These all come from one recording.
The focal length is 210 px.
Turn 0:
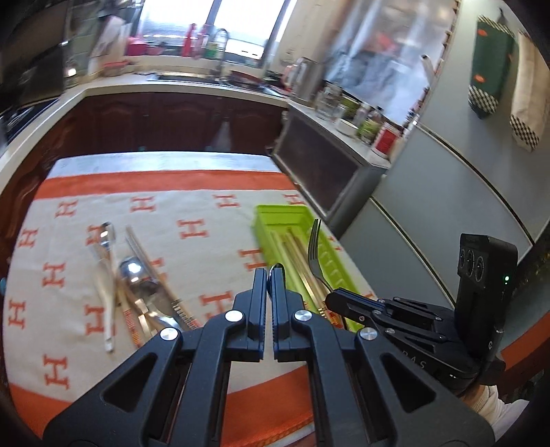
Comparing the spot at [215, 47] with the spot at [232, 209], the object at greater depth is the spot at [215, 47].
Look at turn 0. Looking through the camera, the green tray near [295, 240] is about 403 mm away.
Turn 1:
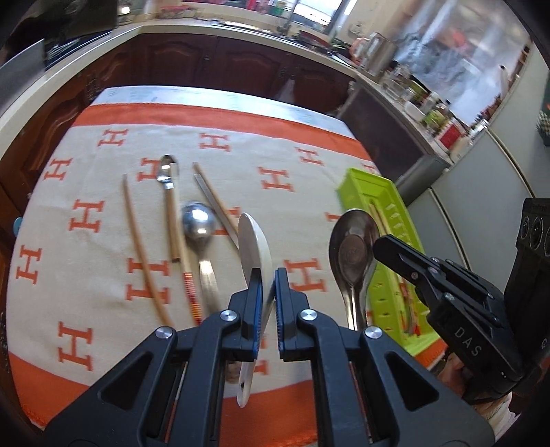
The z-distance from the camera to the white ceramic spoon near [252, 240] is 120 mm.
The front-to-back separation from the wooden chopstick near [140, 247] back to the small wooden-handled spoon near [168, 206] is 33 mm.
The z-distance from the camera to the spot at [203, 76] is 760 mm.
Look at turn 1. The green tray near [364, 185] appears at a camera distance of 352 mm.
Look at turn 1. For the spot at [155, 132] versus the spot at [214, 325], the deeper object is the spot at [155, 132].
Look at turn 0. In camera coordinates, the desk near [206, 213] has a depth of 385 mm.
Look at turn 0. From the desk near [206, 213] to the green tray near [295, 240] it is 178 mm.
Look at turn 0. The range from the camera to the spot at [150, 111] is 773 mm.
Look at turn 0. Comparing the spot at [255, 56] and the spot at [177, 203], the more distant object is the spot at [255, 56].
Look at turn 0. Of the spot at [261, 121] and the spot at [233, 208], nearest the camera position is the spot at [233, 208].
